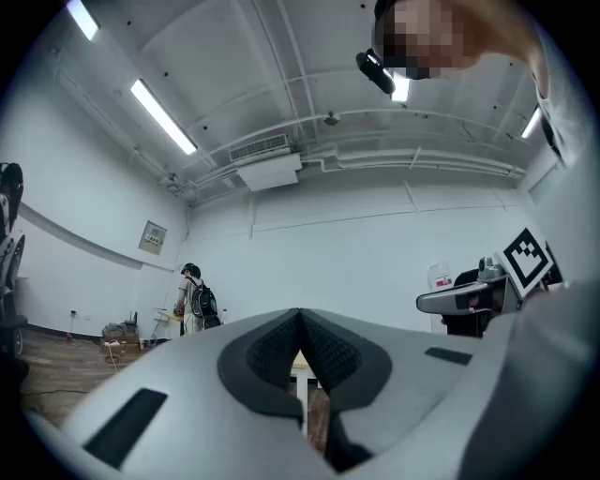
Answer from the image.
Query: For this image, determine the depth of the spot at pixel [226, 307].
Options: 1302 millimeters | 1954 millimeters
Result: 1954 millimeters
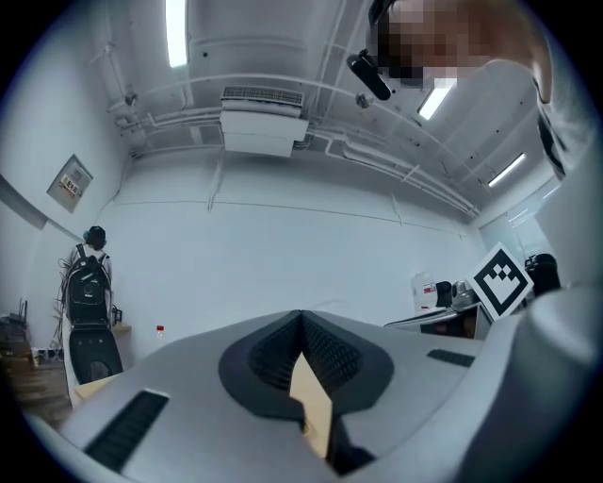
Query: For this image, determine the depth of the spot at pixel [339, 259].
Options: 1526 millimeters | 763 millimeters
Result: 1526 millimeters
